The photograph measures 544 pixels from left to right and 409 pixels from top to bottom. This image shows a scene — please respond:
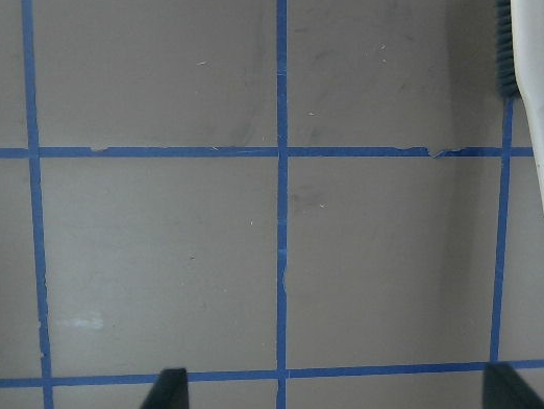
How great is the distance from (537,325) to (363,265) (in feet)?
0.697

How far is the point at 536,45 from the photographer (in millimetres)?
429

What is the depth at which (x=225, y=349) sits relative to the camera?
20.44 inches

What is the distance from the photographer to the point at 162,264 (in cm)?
50.5

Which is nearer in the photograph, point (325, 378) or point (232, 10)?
point (232, 10)

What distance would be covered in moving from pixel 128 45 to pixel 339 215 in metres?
0.268

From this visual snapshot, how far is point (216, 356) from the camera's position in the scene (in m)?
0.520

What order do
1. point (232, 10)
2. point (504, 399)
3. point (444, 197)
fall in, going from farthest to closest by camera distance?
point (444, 197) → point (232, 10) → point (504, 399)

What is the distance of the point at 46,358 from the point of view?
514 millimetres

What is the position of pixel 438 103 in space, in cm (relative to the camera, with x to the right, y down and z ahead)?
(17.2, -10.4, 49.2)

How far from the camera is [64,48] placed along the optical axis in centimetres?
47.4

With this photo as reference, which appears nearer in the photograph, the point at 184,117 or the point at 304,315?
the point at 184,117

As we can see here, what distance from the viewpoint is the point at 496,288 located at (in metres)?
0.521

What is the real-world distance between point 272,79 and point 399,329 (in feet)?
0.977

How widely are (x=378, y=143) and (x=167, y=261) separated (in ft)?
0.819

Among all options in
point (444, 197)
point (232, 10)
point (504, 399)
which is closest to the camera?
point (504, 399)

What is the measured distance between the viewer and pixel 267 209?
0.501 metres

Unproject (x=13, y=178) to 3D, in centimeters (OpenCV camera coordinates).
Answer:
(-25.4, -2.5, 48.8)

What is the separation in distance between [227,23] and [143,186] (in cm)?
18.1

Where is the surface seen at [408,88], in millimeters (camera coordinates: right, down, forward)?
(139, -119, 489)

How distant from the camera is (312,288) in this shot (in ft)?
1.685

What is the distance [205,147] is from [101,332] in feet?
0.724
